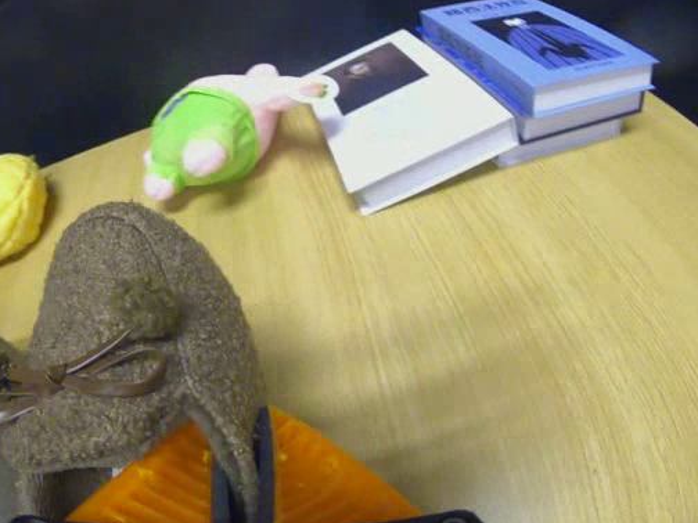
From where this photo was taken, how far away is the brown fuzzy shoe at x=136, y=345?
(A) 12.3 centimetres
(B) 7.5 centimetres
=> (A)
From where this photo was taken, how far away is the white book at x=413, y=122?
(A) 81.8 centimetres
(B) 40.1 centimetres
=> (B)
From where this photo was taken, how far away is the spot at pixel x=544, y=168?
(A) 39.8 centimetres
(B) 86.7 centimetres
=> (A)
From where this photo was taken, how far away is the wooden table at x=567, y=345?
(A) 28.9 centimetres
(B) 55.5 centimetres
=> (A)
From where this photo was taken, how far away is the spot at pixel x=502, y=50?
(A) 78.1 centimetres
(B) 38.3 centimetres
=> (B)
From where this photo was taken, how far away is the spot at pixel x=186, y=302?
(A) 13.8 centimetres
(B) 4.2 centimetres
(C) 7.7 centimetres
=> (A)
